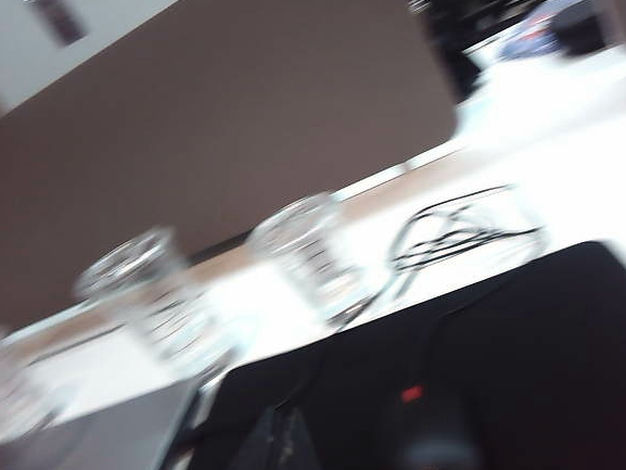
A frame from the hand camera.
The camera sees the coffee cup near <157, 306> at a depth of 450 millimetres.
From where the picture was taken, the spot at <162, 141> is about 732 millimetres away.
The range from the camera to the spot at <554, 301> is 343 millimetres.
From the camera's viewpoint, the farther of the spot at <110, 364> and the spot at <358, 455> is the spot at <110, 364>.
